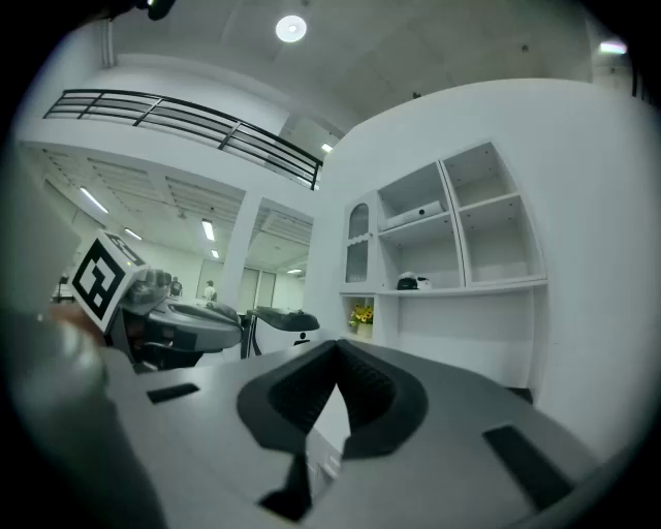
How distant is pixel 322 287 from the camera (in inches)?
63.68

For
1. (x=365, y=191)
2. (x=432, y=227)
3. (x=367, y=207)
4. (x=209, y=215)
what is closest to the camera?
(x=432, y=227)

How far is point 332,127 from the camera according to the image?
2928 mm

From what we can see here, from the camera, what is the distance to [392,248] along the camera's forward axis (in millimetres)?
922

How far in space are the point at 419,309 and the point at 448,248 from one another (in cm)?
37.0

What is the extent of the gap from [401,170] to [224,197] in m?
2.630

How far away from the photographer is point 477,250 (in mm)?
603

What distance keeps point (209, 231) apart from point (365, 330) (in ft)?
11.565

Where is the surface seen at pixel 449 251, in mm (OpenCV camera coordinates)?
(614, -63, 721)

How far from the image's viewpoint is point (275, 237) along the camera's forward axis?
10.816ft

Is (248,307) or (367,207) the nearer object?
(367,207)

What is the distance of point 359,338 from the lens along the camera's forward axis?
840mm

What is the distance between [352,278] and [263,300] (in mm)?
6176

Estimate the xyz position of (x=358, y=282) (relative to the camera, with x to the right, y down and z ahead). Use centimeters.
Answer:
(13.7, 10.8, 86.1)

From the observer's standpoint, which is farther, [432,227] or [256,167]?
[256,167]

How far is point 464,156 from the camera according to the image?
1.712 feet

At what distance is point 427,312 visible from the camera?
0.753 m

